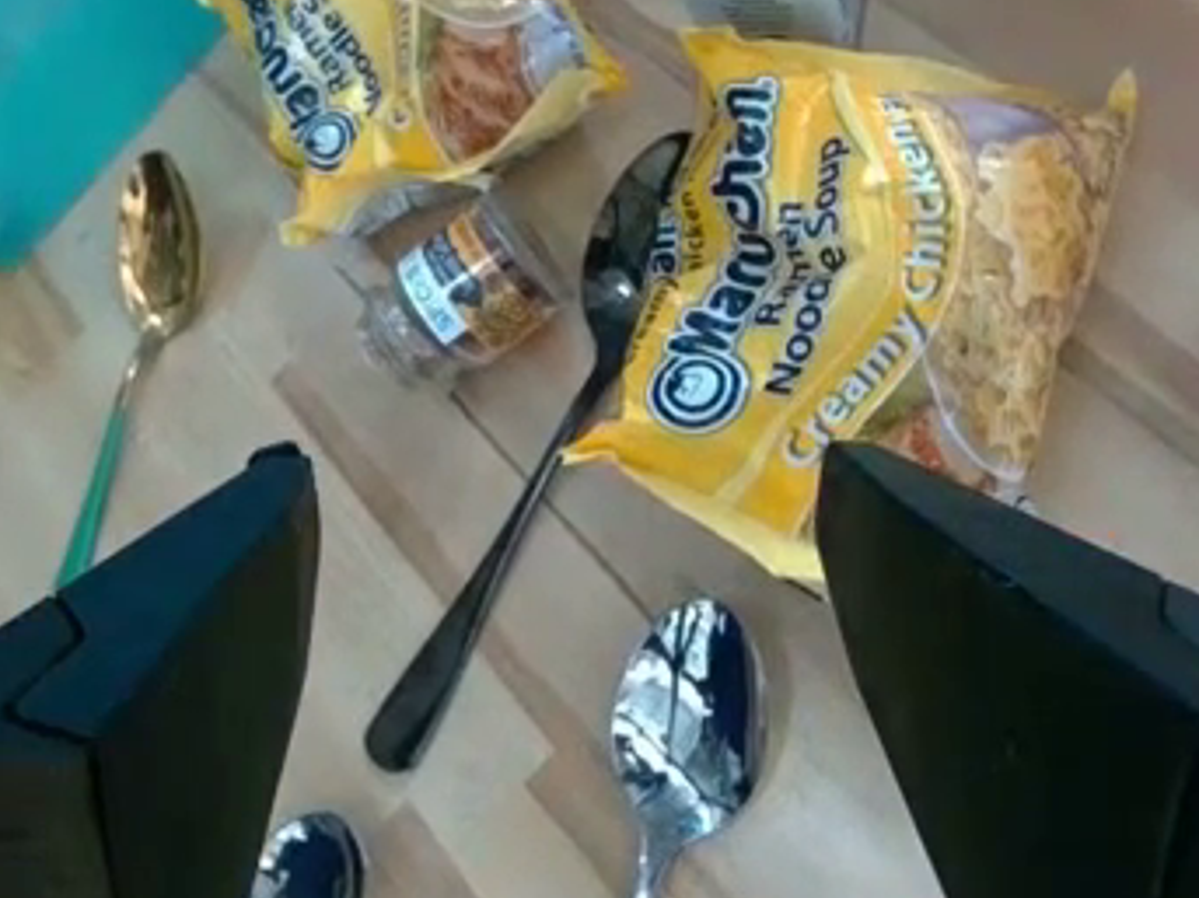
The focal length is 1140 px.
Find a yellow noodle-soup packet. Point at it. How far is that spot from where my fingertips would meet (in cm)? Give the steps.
Where the fingertips would meet: at (596, 511), depth ≈ 10.9 cm
Yellow noodle-soup packet: at (879, 291), depth ≈ 25.6 cm
Ahead = object depth - fingertip depth = 25.6 - 10.9 = 14.7 cm
Right of the fingertips ≈ 7.8 cm
Down from the fingertips ≈ -2.4 cm
Total distance = sqrt(ahead^2 + right^2 + down^2) = sqrt(14.7^2 + 7.8^2 + (-2.4)^2) = 16.8 cm
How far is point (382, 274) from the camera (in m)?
0.38
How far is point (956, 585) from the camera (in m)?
0.08
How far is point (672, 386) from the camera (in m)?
0.27
